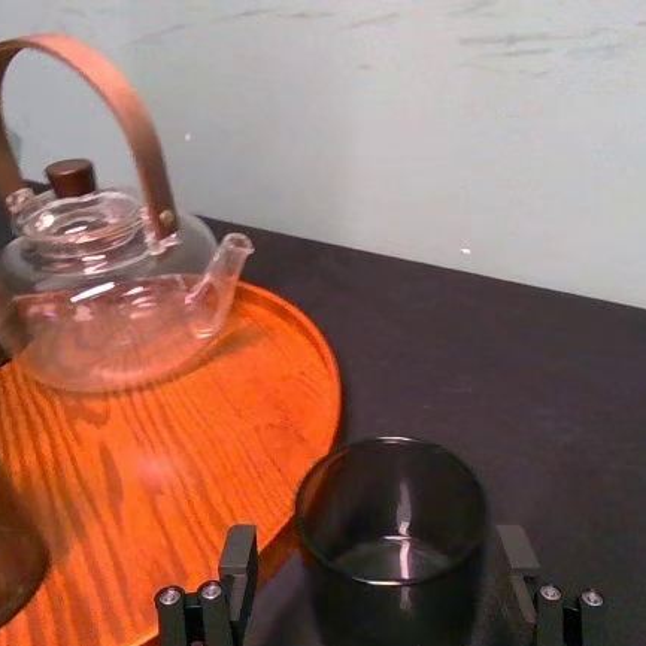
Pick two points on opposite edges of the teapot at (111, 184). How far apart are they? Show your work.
True size ≈ 17.6 cm
Edges: (100, 54), (130, 386)
Size in pixels = √((130 - 100)² + (386 - 54)²) = 333 px
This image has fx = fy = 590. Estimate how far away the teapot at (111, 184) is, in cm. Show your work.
Distance = focal length · true size / size in pixels = 590 · 17.6 / 333 = 31.2 cm
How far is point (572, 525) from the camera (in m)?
0.257
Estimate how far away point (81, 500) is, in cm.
28.6
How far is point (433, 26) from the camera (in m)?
0.385
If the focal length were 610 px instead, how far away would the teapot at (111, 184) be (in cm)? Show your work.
Distance = focal length · true size / size in pixels = 610 · 17.6 / 333 = 32.2 cm
